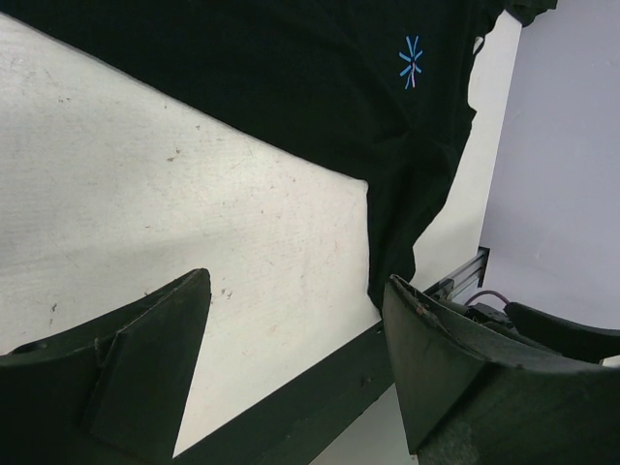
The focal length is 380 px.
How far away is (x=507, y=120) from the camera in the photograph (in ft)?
2.49

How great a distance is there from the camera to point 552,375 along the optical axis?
0.04 m

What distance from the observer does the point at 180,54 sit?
0.663 ft

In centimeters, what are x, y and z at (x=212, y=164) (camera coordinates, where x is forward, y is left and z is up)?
(23.9, 6.0, 4.6)

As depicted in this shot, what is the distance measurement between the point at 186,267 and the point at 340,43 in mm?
201

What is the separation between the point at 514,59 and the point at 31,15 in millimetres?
753

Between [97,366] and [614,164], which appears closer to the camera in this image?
[97,366]

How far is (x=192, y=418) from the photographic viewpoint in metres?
0.28

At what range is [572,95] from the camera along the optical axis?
688mm

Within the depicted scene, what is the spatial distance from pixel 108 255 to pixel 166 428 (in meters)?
0.12

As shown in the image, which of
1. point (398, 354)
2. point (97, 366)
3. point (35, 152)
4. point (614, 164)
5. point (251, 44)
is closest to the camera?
point (97, 366)

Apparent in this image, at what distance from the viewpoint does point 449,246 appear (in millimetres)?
643

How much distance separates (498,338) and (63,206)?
0.19 m

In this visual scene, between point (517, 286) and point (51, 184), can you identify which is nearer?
point (51, 184)

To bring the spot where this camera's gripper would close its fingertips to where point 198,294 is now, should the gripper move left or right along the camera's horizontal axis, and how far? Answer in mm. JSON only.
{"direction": "left", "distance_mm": 34}

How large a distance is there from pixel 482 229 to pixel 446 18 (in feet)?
1.71

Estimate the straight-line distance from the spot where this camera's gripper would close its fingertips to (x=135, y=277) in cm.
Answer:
11.5

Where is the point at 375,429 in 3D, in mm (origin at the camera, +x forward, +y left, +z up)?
(549, -98, -279)

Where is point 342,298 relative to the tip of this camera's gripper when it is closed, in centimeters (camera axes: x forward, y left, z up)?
(25.4, -4.1, -4.8)

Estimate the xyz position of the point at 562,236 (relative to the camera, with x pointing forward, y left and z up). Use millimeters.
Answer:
(739, -498, 0)

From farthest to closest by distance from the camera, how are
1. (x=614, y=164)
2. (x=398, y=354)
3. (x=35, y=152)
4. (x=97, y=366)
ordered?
(x=614, y=164) → (x=35, y=152) → (x=398, y=354) → (x=97, y=366)

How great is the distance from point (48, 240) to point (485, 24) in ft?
1.86

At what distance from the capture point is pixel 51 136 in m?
0.17

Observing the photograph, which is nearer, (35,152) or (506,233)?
(35,152)

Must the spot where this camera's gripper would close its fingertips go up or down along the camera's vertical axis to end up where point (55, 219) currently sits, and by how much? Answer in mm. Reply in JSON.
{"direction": "up", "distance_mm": 25}

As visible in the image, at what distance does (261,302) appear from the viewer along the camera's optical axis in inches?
12.02

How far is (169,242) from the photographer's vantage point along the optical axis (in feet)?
0.75
